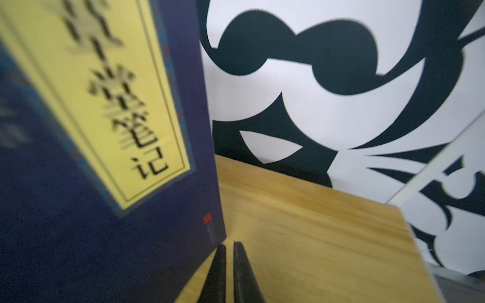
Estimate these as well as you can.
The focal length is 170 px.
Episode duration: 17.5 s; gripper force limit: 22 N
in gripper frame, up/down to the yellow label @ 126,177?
Up: 5.1 cm
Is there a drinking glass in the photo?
No, there isn't.
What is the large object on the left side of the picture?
A dark blue book.
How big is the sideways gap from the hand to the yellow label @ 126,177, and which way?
Left: 4.2 cm
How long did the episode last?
The episode lasted 17.5 seconds.
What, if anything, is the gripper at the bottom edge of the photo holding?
The gripper doesn't appear to be holding anything.
